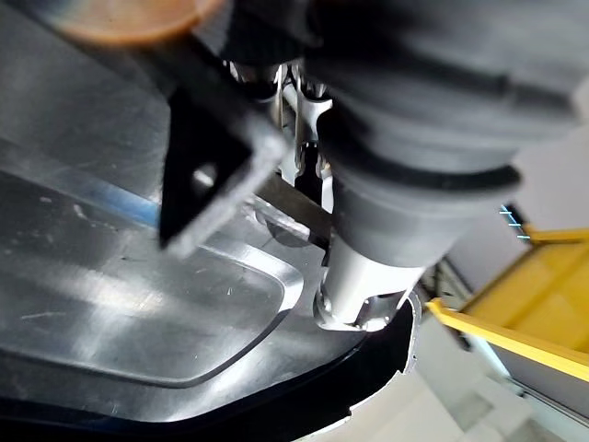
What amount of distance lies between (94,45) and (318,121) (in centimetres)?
11.7

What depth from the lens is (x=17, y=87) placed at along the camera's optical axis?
0.122 metres

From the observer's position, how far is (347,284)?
120 mm

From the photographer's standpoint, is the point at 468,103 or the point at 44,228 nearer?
the point at 468,103

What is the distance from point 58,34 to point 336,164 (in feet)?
0.446

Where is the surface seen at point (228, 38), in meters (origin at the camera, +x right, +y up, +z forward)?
(-0.023, 0.059, 0.086)

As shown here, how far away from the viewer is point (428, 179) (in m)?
0.062

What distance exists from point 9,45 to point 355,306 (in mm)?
176

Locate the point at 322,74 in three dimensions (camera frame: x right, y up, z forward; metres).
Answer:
(0.005, 0.036, 0.065)

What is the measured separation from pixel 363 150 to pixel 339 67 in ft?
0.060

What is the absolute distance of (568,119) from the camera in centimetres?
5.0

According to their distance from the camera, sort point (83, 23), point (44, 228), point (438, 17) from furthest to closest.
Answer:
point (44, 228) → point (83, 23) → point (438, 17)

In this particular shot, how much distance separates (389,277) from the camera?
0.087 meters

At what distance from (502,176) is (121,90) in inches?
6.23

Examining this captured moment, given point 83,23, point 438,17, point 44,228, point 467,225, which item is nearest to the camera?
point 438,17

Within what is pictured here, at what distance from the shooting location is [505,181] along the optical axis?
63 millimetres

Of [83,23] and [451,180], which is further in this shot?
[83,23]

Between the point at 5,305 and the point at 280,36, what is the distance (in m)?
0.172

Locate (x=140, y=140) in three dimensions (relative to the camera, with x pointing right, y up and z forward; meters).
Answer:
(-0.085, 0.046, 0.145)

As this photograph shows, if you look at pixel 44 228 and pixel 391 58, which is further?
pixel 44 228

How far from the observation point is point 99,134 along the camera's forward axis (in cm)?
14.3

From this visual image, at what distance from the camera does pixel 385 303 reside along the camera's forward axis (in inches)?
4.01

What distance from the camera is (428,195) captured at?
62 mm
